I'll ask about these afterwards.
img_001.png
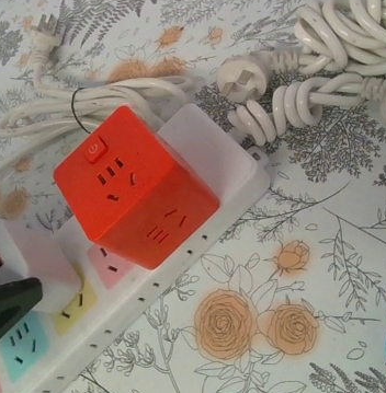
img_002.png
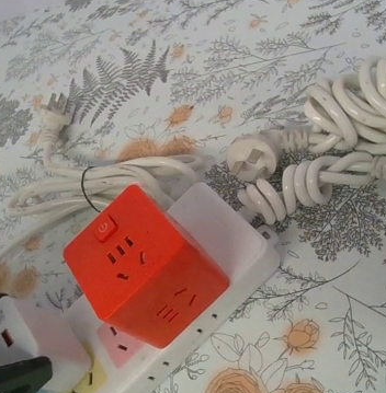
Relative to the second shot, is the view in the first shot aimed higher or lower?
lower
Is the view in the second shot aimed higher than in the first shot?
yes
